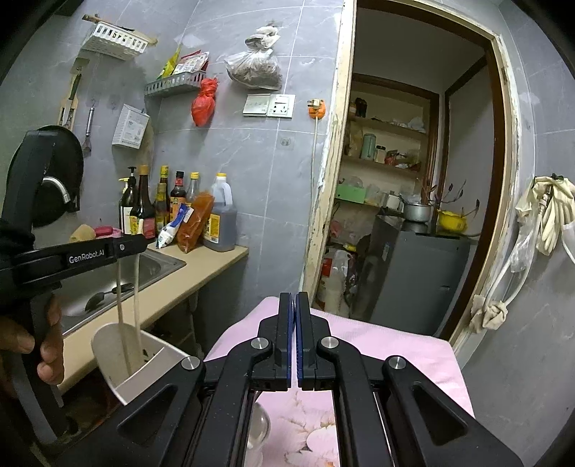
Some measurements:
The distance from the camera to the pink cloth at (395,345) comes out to 373 millimeters.
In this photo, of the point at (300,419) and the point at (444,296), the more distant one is the point at (444,296).
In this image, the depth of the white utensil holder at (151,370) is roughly 148 millimeters.
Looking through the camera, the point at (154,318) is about 347 millimeters away.
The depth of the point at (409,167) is 1666 millimeters.
